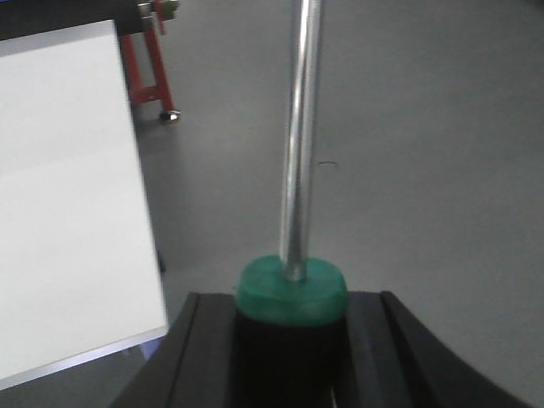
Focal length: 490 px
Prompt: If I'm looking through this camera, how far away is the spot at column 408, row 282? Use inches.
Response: Approximately 56.0 in

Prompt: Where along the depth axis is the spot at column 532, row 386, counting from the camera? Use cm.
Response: Approximately 121.3 cm

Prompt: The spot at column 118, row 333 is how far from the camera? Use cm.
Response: Approximately 54.4 cm

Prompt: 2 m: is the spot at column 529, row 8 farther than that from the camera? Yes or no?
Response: Yes

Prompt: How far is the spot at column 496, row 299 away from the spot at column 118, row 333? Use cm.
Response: Approximately 114.8 cm

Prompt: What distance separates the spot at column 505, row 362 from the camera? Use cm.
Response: Approximately 125.7 cm

